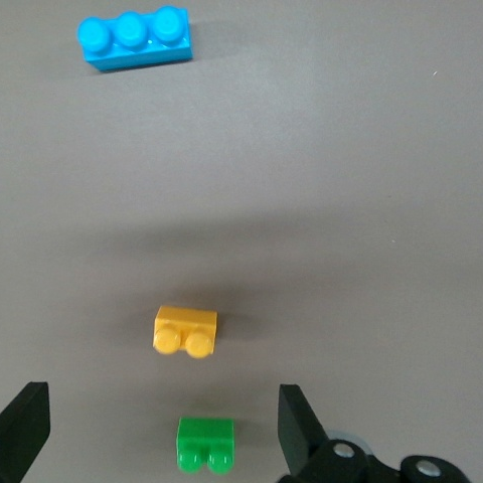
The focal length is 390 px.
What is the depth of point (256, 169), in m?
0.392
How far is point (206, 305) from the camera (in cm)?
42.7
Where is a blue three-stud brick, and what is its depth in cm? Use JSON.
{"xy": [135, 38], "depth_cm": 32.8}
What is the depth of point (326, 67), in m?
0.367
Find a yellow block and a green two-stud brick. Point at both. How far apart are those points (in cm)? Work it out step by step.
Yellow block: at (185, 330), depth ≈ 39.3 cm
Green two-stud brick: at (206, 445), depth ≈ 42.1 cm
Gap in the image plane ≈ 13.3 cm
Depth gap = 42.1 − 39.3 = 2.8 cm
Straight-line distance = √(gap in the image plane² + depth gap²) = √(13.3² + 2.8²) = 13.6 cm
